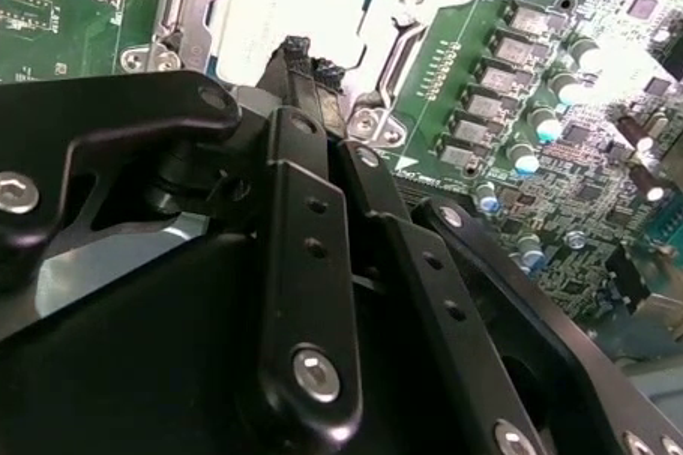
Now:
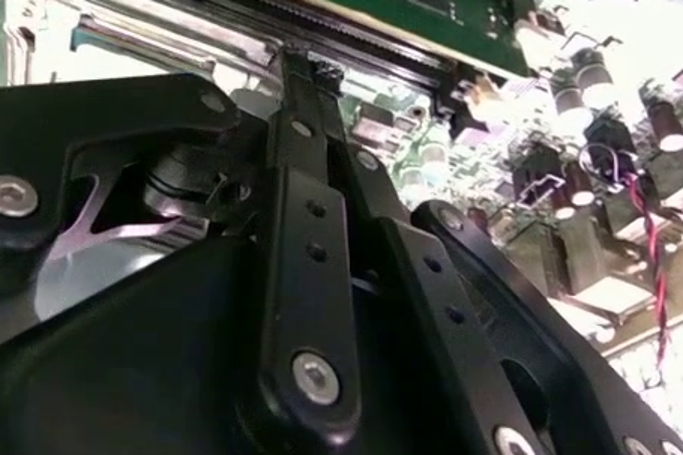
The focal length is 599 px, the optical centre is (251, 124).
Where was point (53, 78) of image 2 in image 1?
[209, 9]
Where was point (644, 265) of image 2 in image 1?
out of view
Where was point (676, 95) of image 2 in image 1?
out of view
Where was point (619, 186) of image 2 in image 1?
out of view
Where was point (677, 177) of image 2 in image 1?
out of view
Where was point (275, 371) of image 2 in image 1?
on the gripper
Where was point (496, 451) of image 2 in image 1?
on the gripper
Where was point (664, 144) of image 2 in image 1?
out of view
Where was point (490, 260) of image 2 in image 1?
on the gripper
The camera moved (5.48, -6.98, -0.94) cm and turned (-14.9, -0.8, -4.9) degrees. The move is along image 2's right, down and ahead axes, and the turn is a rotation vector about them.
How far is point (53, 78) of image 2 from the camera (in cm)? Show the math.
In image 1: (209, 9)
Lens distortion: small
Corrected for the turn = (209, 9) rotated by (14.9, 0.8, 4.9) degrees = (232, -168)
Parallax in y = -168 − 78 = -246 px
Pixels from centre = -168 − 124 = -292 px
Depth = (focal length × move down − pixels from centre × move ahead) / parallax = (599 × (-6.98) − (-292) × (-0.94)) / (-246) = (-4181.02 − 274.48) / (-246) = -4455.5 / (-246) = 18.1 cm
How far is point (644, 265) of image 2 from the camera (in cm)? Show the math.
In image 1: out of view, so can't triangulate
Depth ≈ 17.1 cm
